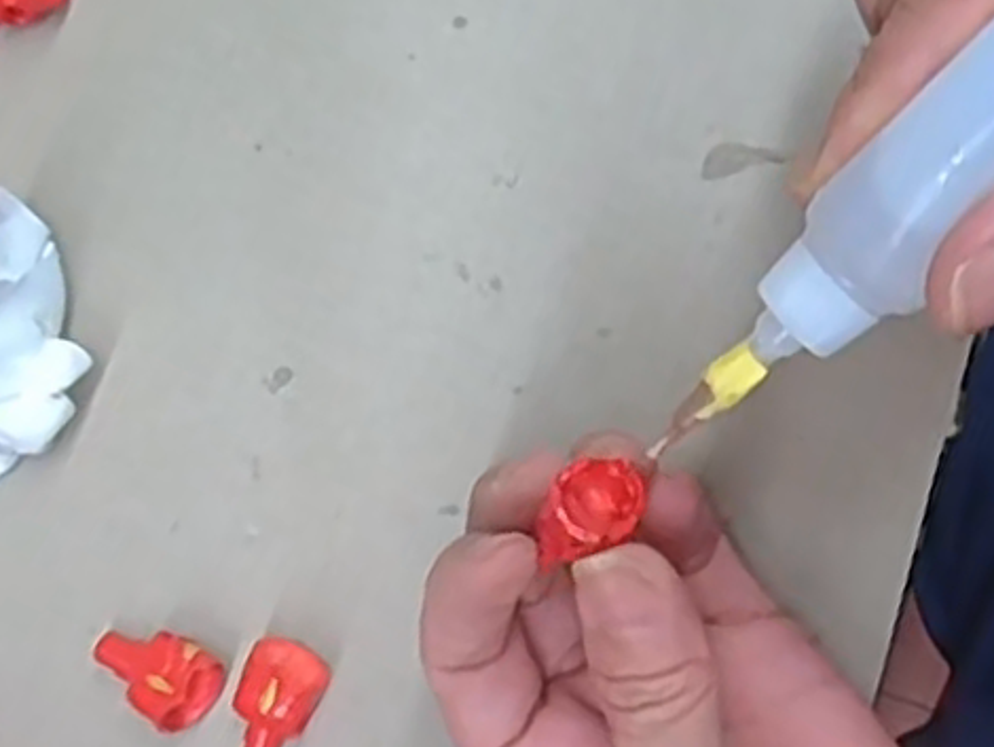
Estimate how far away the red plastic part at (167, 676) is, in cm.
26.2
